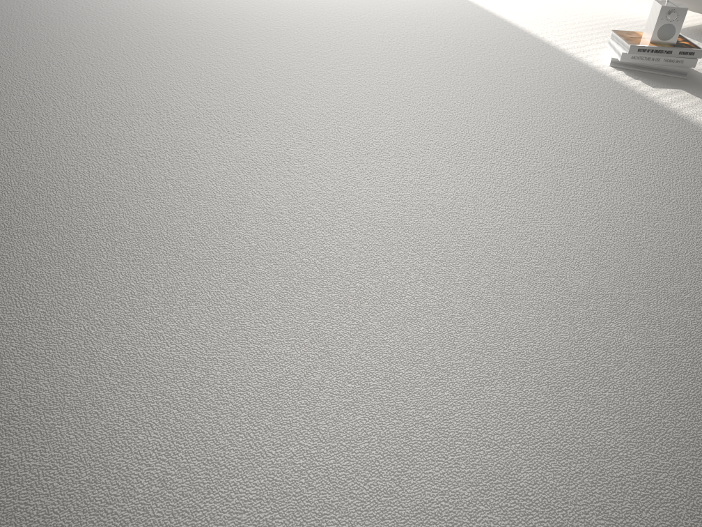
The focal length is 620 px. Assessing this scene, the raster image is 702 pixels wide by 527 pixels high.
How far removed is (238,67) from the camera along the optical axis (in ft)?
6.38

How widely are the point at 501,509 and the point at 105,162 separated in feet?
3.63

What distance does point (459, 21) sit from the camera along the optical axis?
2.56 metres

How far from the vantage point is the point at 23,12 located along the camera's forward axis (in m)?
2.27

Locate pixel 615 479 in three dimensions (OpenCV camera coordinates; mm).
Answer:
(344, 279, 825)

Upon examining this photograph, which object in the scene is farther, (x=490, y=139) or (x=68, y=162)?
(x=490, y=139)

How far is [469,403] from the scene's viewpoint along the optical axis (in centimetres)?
91

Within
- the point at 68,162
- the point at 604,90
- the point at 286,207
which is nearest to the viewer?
the point at 286,207

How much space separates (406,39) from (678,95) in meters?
0.97

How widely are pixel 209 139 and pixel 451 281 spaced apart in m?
0.75

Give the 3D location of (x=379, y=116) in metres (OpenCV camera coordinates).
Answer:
(0.08, -0.41, 1.71)

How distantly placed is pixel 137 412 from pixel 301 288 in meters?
0.35

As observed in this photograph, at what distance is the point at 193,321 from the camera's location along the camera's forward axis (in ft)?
3.30

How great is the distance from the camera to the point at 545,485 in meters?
0.81

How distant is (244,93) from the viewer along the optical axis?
1773mm

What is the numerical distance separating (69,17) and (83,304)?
170cm

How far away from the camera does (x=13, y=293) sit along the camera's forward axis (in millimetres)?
1030

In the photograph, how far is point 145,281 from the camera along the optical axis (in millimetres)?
1077

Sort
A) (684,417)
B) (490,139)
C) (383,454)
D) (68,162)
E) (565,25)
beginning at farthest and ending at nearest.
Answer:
(565,25) > (490,139) > (68,162) > (684,417) > (383,454)

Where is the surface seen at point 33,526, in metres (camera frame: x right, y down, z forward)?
(-0.36, 0.30, 0.73)

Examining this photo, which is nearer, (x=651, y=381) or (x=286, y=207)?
(x=651, y=381)

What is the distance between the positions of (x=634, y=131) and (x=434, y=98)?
0.58 meters

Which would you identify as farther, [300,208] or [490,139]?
[490,139]
